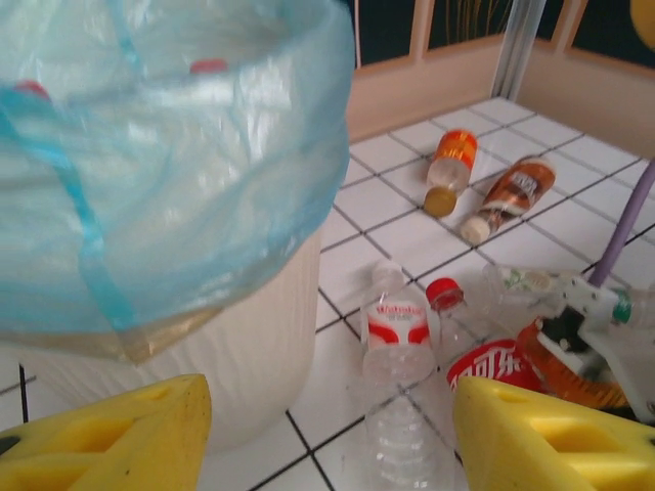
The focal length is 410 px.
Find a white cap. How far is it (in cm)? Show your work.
Pixel: (476, 229)
Opposite edges: (466, 239), (485, 221)
Size in the image = √((485 - 466)² + (239 - 221)²) = 26 px
True size ≈ 3.2 cm
Distance from the camera = focal length · true size / size in the image = 410 · 3.2 / 26 = 50.5 cm
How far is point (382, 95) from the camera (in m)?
0.728
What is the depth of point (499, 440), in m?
0.070
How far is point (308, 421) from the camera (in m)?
0.351
